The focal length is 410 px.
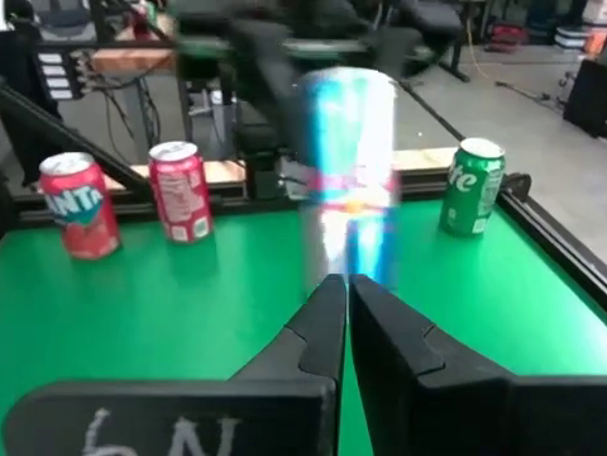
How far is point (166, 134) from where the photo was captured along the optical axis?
2127 mm

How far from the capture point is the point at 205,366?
0.394 metres

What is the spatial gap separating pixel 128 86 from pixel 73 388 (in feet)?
5.807

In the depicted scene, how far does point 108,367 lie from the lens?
0.391 meters

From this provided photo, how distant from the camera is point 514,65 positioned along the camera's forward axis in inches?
173.84

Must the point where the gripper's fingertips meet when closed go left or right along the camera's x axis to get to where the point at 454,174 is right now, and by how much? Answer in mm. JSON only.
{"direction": "right", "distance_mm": 183}

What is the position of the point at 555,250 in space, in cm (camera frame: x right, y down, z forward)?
(32.8, 2.9, 52.3)

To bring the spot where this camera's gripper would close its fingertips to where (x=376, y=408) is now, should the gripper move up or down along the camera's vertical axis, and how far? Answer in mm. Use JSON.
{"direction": "down", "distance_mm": 18}

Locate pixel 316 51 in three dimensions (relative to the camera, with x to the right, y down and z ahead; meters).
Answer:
(0.009, -0.111, 0.258)

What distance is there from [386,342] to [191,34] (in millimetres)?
222

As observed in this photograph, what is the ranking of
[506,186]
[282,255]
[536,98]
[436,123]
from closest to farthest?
[282,255] < [506,186] < [436,123] < [536,98]

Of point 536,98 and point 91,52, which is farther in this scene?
point 536,98

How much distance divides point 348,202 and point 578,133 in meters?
3.532

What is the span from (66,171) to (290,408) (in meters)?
0.501

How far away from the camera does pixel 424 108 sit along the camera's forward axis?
3.143 meters

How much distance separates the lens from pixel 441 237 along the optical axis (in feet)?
1.851

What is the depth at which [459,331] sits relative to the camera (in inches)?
16.88

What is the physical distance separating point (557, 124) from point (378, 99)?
11.824ft

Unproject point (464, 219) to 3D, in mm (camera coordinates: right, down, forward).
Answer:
(216, -11, 545)

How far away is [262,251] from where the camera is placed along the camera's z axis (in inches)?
21.16

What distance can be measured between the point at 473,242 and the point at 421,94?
3.459 m

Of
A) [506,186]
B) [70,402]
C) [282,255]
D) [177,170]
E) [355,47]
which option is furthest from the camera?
[506,186]

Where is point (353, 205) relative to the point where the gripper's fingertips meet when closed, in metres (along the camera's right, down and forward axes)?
(0.011, -0.029, 0.096)

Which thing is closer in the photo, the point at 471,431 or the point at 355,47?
the point at 471,431

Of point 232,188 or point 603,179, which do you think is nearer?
point 232,188

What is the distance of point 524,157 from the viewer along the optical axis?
2653 mm

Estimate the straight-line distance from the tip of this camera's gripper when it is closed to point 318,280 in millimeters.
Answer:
105
